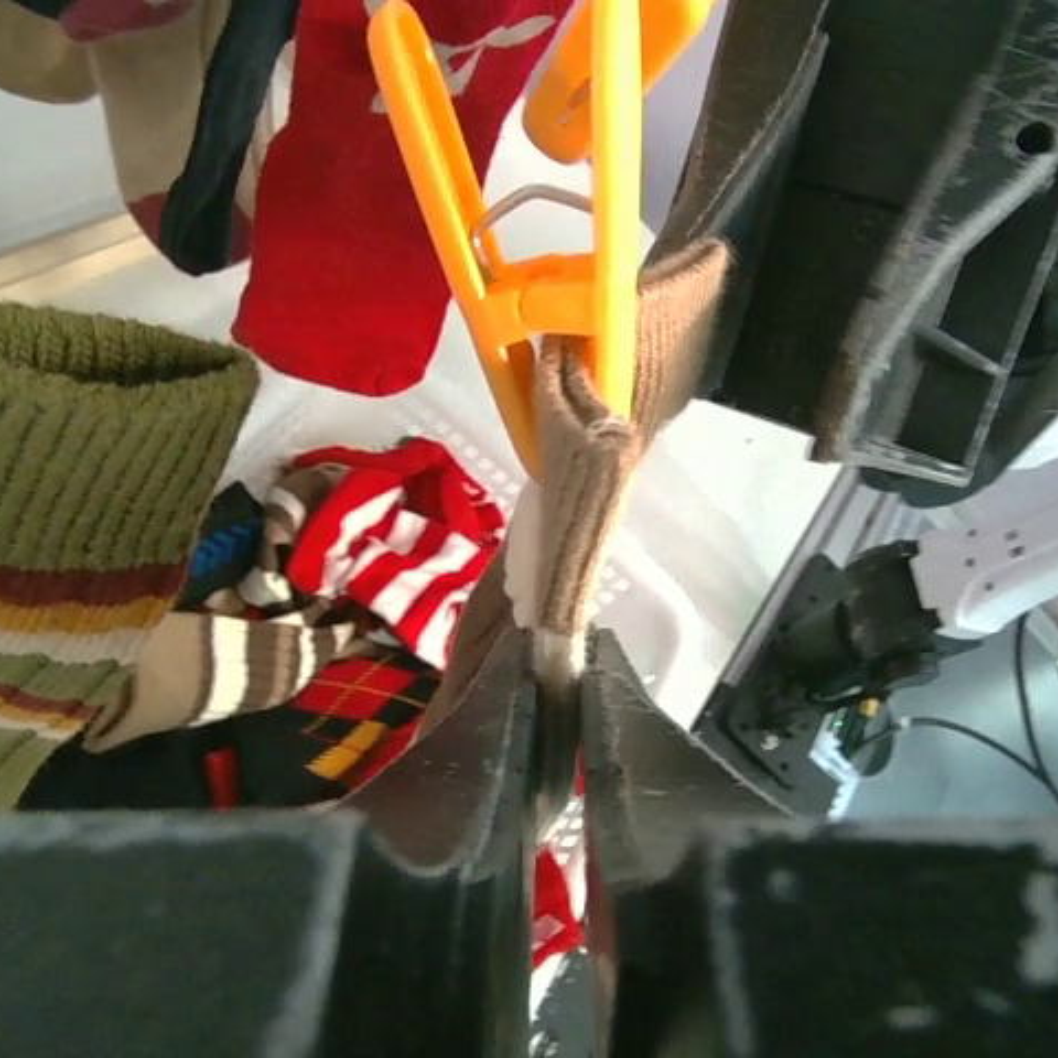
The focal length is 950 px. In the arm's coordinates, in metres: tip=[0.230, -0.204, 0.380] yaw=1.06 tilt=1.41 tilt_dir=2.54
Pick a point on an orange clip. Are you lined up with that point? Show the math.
Orange clip: pixel (560, 298)
Going straight down, the gripper lands at: (158, 916)
Gap right in the image: about -0.025 m, after correcting for the viewing angle (in raw pixels, the point is right of the landing spot)
Gap up in the image: about 0.025 m
Image right, in the arm's axes = (cos(yaw), sin(yaw)) = (cos(1.06), sin(1.06)) = (0.489, 0.872)
Image up, in the arm's axes = (-sin(yaw), cos(yaw)) = (-0.872, 0.489)
Move = gap right * image right + gap up * image up = -0.025 * (0.489, 0.872) + 0.025 * (-0.872, 0.489) = (-0.034, -0.010) m
Goal = tip + move = (0.230, -0.204) + (-0.034, -0.010) = (0.196, -0.214) m
Distance to move = sqrt((-0.034)^2 + (-0.010)^2) = 0.035 m
Lined up (within 0.02 m)? 0.035 >= 0.02, so no
